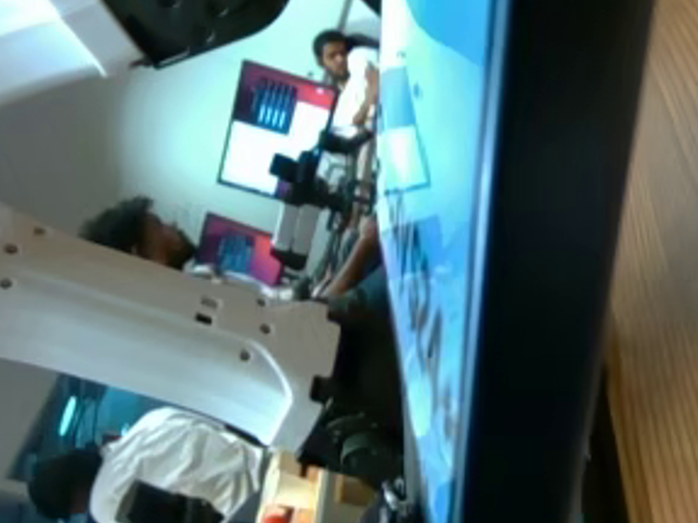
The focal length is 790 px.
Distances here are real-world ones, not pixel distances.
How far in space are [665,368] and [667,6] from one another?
280mm

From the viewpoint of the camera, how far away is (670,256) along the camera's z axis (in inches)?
16.70

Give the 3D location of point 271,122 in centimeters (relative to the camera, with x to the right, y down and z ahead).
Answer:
(-26.5, -49.8, 288.4)

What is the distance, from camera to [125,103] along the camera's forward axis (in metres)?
3.451

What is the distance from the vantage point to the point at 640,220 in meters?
0.476

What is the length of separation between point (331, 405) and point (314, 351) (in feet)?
0.089

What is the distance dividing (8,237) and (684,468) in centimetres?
32.8

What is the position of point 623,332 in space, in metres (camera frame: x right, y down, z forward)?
(0.165, 0.042, 0.455)

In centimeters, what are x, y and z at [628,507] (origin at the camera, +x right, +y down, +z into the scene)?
(14.5, 12.7, 39.3)

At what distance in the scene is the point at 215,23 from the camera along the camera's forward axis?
242mm

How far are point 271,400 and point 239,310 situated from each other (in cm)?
4.6

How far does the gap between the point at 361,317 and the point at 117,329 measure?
116 mm

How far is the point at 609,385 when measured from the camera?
1.488ft

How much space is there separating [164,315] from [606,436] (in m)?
0.247

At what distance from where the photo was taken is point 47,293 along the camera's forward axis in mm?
370

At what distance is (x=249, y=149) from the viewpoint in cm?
287.9

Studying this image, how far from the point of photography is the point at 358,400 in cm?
38.4

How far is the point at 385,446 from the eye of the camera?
38.4cm
